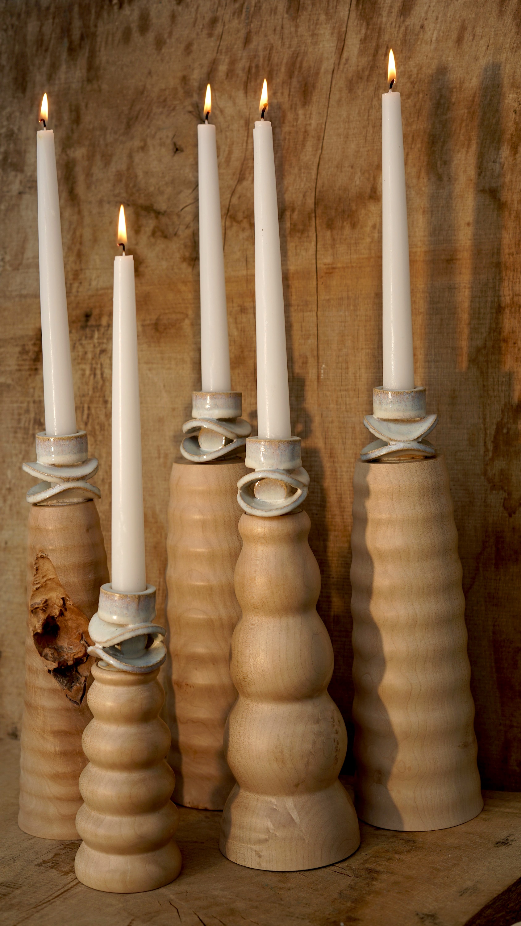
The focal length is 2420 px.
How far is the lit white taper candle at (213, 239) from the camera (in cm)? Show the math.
Opposite edges: (207, 87), (222, 392)
Real size ~ 23.2 cm
Size in the image = sqrt((222 - 207)**2 + (392 - 87)**2) = 305 px
Depth = focal length * real size / size in the image = 2420 * 23.2 / 305 = 184.1 cm
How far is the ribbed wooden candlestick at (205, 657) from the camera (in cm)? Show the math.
Opposite edges: (207, 463), (196, 807)
Real size ~ 26.1 cm
Size in the image = sqrt((207 - 196)**2 + (807 - 463)**2) = 344 px
Depth = focal length * real size / size in the image = 2420 * 26.1 / 344 = 183.6 cm
